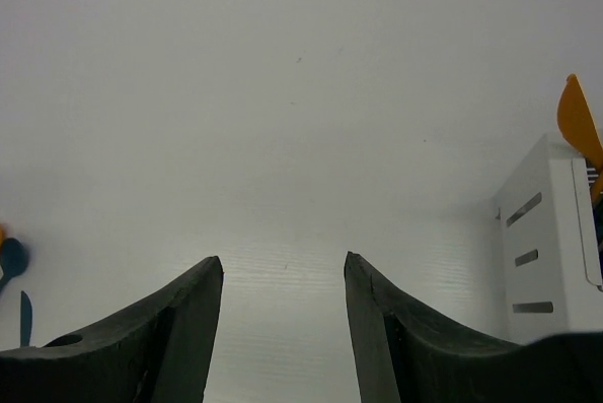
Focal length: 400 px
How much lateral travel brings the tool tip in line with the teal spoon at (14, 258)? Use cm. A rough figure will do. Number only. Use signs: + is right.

-31

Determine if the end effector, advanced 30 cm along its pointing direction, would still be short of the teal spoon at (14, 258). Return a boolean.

False

